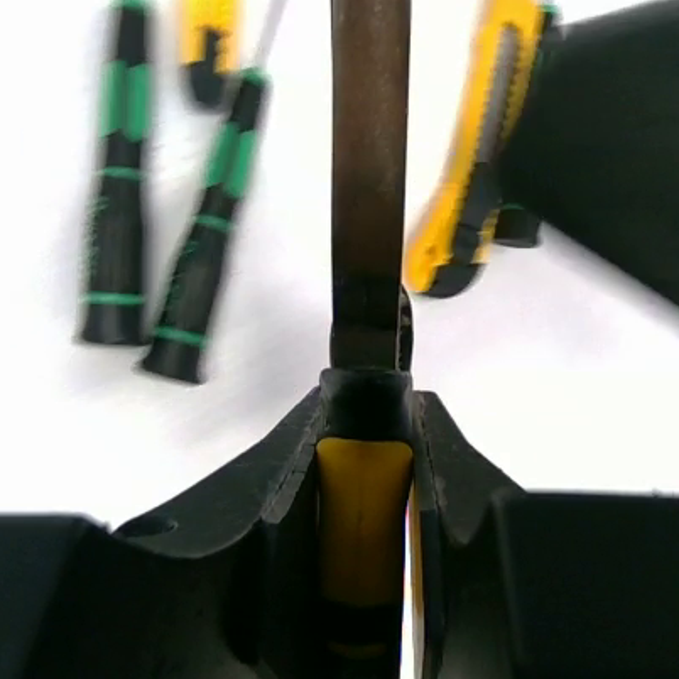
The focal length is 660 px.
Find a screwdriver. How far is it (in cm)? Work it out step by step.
Location: (115, 287)
Edge pixels: (100, 127), (149, 129)
Span in the image = sqrt((149 - 100)^2 + (129 - 127)^2) = 49 px
True span: about 1.3 cm
Distance = focal length * true span / span in the image = 660 * 1.3 / 49 = 17.5 cm
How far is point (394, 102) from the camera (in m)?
0.082
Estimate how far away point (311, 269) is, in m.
0.224
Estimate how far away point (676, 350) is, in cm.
33.6
